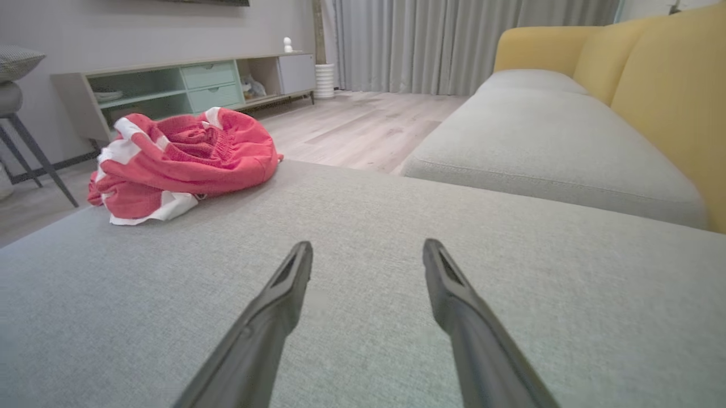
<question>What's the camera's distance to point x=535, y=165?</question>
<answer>0.53 m</answer>
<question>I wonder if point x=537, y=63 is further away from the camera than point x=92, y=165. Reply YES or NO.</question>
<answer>YES</answer>
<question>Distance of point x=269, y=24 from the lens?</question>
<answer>2.65 m</answer>
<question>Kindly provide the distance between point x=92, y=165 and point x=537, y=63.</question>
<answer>3.30 m</answer>
